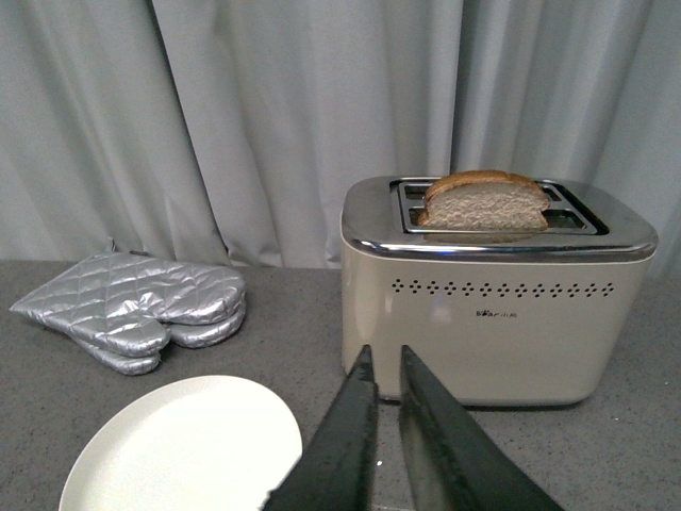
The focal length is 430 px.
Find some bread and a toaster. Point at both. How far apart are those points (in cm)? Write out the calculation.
Bread: at (486, 203), depth ≈ 33.1 cm
Toaster: at (495, 309), depth ≈ 33.9 cm
Gap across the image ≈ 8.4 cm
Depth gap = 33.9 - 33.1 = 0.8 cm
Total distance = √(gap across the image² + depth gap²) = √(8.4² + 0.8²) = 8.4 cm
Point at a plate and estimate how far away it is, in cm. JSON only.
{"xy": [186, 448], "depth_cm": 37.8}
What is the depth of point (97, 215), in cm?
60.8
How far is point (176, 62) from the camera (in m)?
0.479
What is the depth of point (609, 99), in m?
0.521
